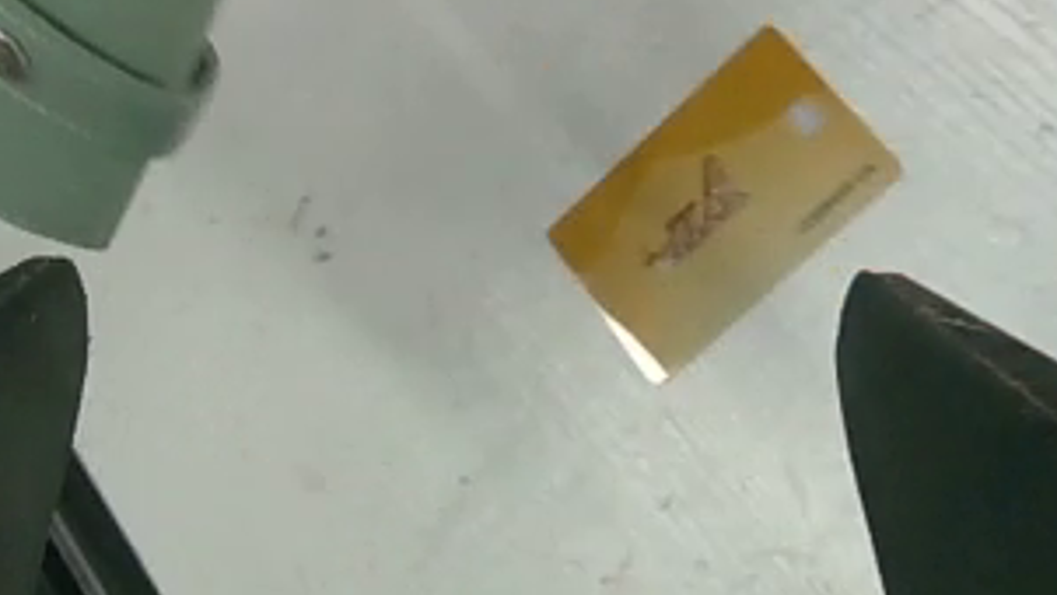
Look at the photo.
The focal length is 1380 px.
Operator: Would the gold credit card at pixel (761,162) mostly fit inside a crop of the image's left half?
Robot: no
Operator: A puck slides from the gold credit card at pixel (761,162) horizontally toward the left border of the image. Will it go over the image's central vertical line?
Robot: yes
